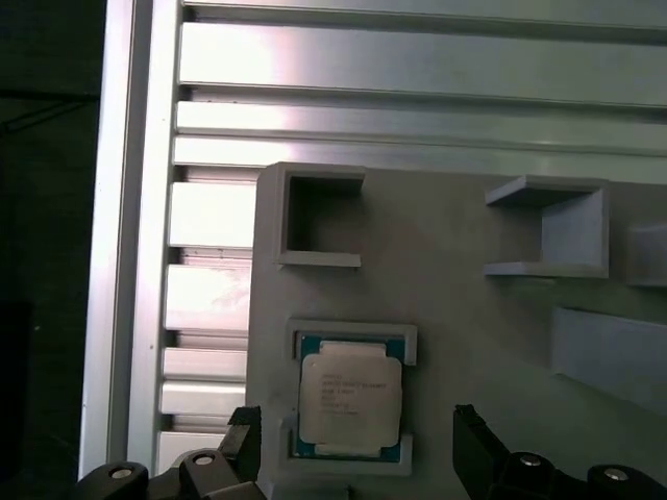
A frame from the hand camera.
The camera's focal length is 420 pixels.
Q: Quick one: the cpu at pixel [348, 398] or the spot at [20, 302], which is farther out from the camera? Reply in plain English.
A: The spot at [20, 302] is the farther one.
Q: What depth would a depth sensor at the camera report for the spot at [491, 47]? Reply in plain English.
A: I'd estimate 8.0 inches.
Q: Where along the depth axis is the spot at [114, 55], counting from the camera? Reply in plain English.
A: Estimated at 7.9 inches.
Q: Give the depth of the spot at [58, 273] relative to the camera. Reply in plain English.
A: Looks like 40.5 inches.
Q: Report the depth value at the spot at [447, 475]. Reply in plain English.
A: It's 7.5 inches away.
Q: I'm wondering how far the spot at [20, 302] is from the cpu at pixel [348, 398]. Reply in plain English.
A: I'd say 45.6 inches.
